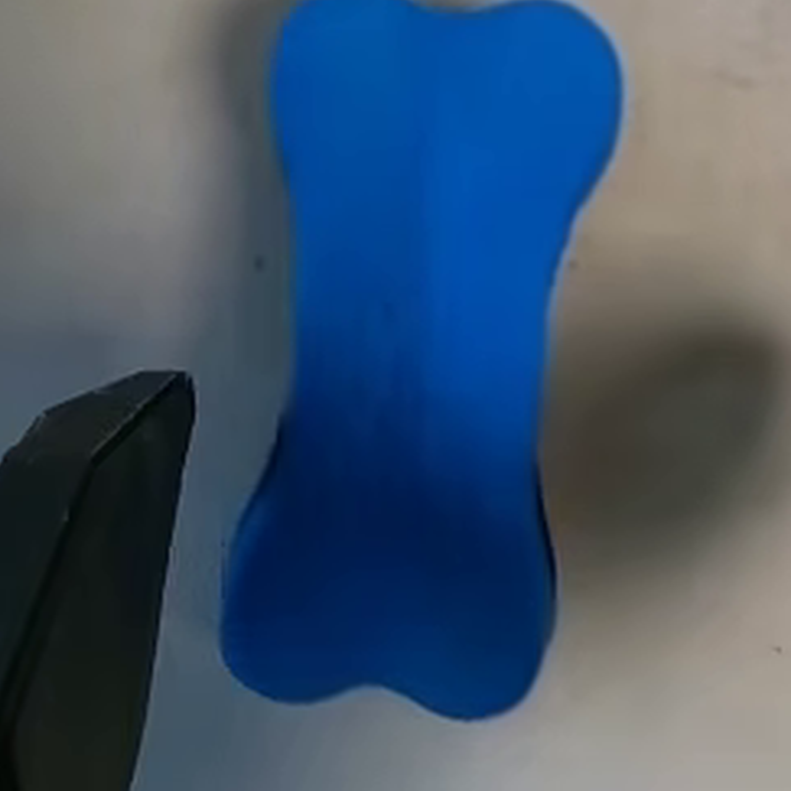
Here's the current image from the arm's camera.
Camera-to-eraser range in m? 0.116
The eraser length in m? 0.064
